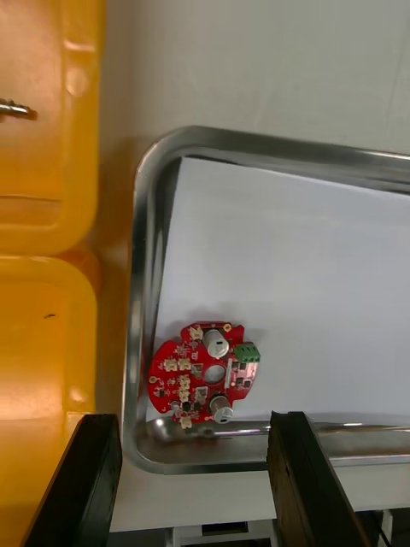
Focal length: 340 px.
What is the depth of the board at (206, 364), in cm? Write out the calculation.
True size ≈ 9.4 cm
Opposite edges: (172, 421), (231, 324)
Apparent size = √((231 - 172)² + (421 - 324)²) = 114 px
Distance = focal length × true size / apparent size = 340 × 9.4 / 114 = 28.0 cm
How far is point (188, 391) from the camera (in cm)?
26.5
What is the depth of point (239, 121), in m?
0.23
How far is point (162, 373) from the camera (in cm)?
25.5
